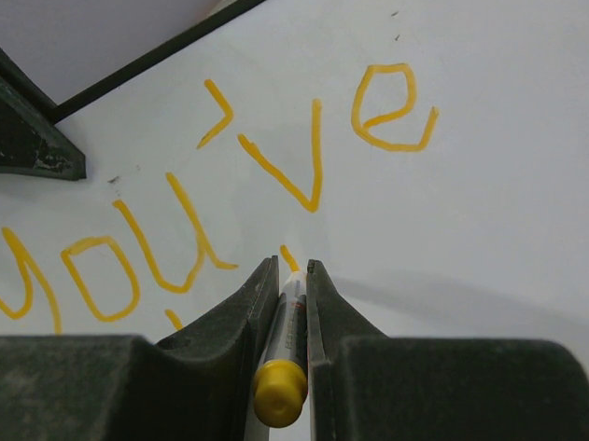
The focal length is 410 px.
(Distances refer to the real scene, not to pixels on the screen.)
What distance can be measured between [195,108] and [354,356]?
0.167 meters

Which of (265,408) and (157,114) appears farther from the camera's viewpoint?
(157,114)

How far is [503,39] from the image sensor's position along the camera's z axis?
16.6cm

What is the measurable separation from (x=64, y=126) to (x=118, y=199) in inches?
1.56

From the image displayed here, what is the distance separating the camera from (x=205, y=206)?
18.8cm

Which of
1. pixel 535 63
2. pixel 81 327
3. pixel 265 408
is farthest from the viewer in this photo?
pixel 81 327

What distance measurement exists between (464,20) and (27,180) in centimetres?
20.5

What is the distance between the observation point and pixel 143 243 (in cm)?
19.3

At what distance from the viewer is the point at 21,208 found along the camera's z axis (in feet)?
0.627

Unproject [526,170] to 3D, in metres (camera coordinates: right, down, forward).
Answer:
(0.102, -0.022, 0.174)

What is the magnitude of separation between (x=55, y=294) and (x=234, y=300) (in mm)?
139

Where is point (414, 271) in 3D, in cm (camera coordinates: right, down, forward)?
(5.6, 2.4, 18.5)

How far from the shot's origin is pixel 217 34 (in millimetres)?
175

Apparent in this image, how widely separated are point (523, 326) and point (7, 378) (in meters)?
0.210

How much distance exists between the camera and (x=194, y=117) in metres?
0.182

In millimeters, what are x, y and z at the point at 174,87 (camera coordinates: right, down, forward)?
(-53, -59, 180)

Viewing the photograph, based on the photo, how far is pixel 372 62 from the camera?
0.562 feet

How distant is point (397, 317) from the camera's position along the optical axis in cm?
19.0

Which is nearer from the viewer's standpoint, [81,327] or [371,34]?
[371,34]

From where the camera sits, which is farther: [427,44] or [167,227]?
[167,227]

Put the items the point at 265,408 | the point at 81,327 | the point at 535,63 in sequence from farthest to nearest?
1. the point at 81,327
2. the point at 535,63
3. the point at 265,408

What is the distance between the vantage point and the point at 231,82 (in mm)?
178

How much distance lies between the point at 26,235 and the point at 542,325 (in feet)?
0.820
